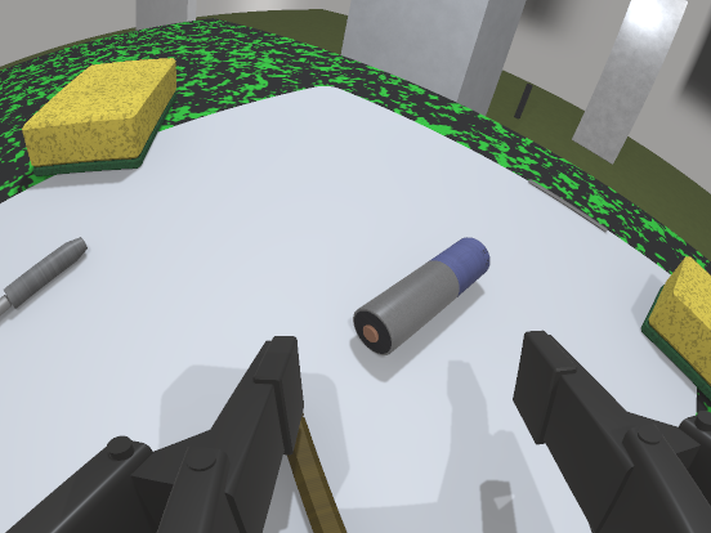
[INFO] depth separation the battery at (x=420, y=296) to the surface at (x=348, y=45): 110.9 cm
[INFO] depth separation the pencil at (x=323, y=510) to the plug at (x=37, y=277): 3.2 cm
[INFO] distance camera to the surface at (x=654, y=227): 26.0 cm
